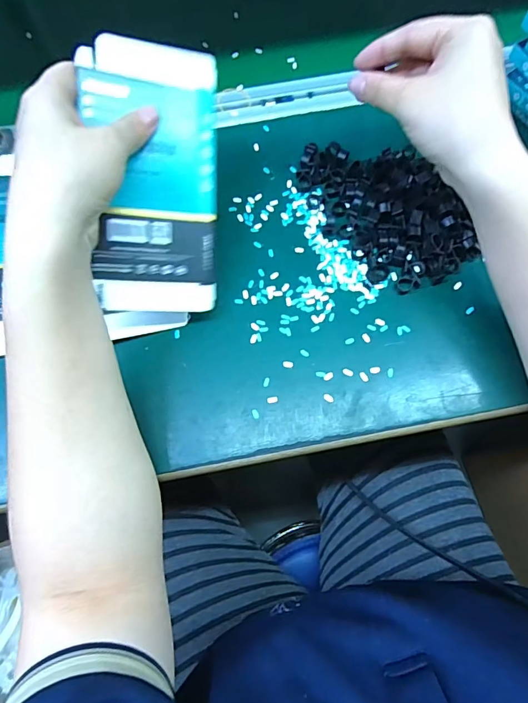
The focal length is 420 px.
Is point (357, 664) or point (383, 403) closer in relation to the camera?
point (357, 664)

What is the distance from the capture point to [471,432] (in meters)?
0.94

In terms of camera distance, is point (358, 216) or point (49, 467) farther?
point (358, 216)

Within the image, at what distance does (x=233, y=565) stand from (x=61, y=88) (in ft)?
1.54

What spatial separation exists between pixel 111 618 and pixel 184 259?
0.23 meters

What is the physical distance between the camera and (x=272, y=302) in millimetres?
336

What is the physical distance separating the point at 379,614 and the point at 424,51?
0.36 metres

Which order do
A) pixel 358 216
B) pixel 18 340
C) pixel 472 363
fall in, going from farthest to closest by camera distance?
pixel 358 216, pixel 472 363, pixel 18 340

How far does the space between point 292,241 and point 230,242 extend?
0.168 feet

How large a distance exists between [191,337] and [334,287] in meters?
0.12

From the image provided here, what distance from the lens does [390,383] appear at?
1.033 feet

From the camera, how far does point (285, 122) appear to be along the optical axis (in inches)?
15.26

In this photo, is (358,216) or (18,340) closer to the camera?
(18,340)

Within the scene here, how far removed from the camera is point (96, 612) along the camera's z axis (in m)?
0.24

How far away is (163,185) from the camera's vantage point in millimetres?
294

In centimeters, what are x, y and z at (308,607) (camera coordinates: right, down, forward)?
(3.0, 17.2, 28.0)

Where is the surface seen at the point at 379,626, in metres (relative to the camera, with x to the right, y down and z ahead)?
(0.071, 0.168, 0.256)

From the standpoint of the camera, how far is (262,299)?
33.7 cm

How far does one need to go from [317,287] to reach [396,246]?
72mm

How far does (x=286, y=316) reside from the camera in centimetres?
33.2

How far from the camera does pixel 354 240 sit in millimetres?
346

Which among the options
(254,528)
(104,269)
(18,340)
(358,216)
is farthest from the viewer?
(254,528)

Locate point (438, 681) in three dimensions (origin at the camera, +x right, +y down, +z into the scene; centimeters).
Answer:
(9.0, 17.0, 21.6)
